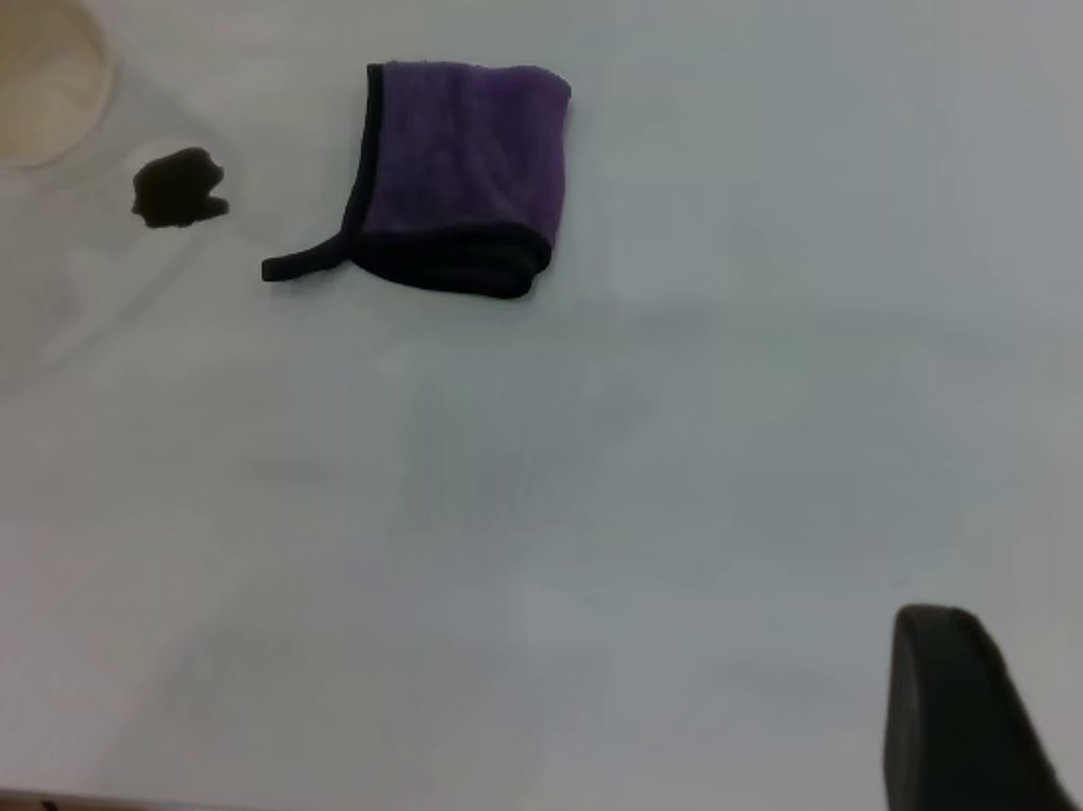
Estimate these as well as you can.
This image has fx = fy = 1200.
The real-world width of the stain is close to 4 centimetres.
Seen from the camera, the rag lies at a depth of 56 centimetres.
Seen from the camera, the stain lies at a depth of 59 centimetres.
